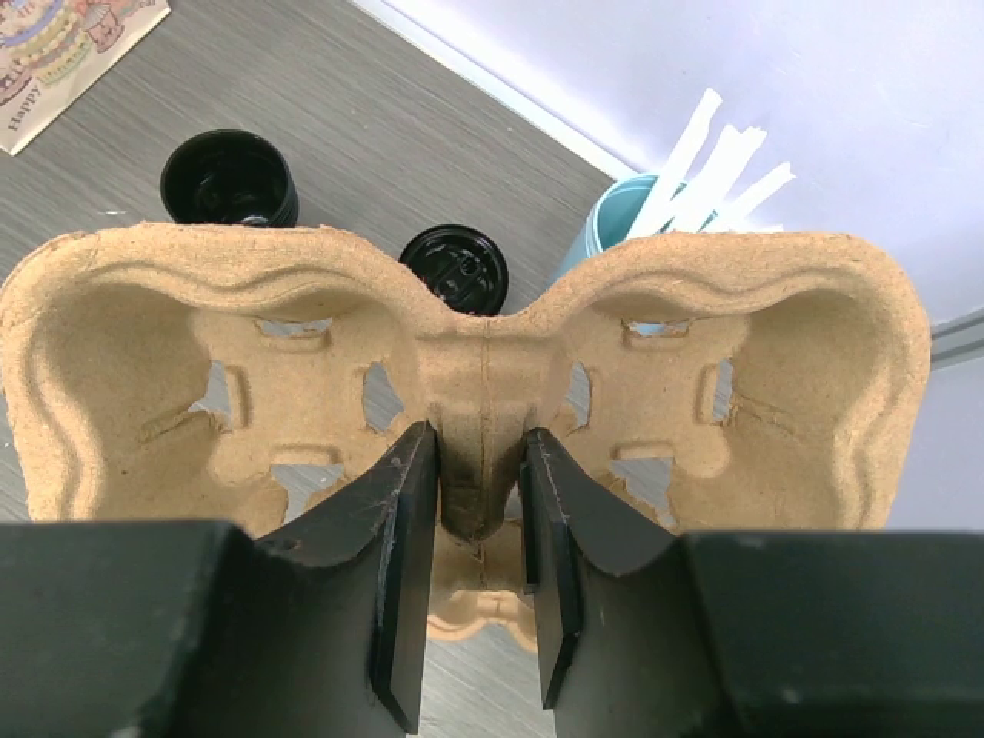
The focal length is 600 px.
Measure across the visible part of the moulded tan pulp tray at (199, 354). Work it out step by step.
Physical span ~ 20.2 cm
Opposite edges: (12, 431), (907, 443)
Apparent span = sqrt((907 - 12)**2 + (443 - 431)**2) = 895 px
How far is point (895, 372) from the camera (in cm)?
13.6
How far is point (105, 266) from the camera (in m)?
0.122
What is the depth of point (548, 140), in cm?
63.1
